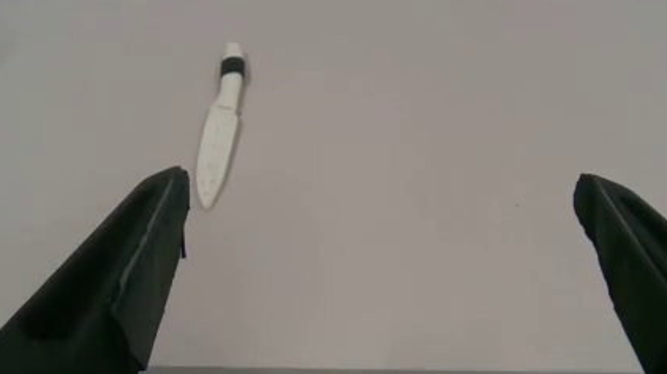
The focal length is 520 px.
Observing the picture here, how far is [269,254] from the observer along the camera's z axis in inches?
14.82

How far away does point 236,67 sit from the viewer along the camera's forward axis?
50.4 centimetres

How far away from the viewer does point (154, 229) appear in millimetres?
102

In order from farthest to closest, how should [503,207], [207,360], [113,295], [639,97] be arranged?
[639,97] > [503,207] > [207,360] > [113,295]

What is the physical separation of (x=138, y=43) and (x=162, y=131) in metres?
0.147

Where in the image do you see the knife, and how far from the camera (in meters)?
(220,142), 0.442 meters

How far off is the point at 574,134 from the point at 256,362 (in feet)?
1.071

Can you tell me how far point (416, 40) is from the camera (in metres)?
0.547

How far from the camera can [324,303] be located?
0.350 metres

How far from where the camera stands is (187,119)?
1.556 ft

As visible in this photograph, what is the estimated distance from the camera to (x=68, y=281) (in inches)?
3.33

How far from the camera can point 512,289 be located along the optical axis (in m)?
0.348

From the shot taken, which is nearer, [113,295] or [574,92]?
[113,295]

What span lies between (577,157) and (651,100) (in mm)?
117

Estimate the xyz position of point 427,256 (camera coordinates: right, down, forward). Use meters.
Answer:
(0.069, 0.050, 0.370)

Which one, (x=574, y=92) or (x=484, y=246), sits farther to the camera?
(x=574, y=92)

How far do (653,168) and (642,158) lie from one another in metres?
0.012

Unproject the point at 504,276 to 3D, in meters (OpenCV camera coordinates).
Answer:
(0.121, 0.063, 0.355)
